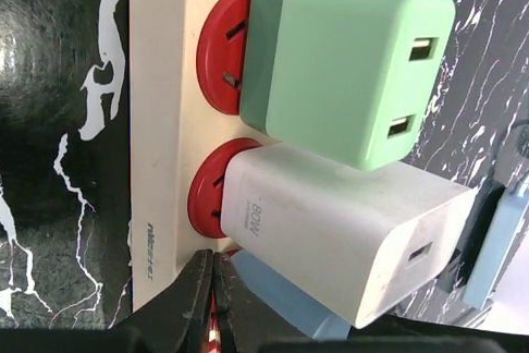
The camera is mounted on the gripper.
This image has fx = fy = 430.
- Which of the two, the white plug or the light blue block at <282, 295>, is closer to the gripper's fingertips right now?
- the light blue block
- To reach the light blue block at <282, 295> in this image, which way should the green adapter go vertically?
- down
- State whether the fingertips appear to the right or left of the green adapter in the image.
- left
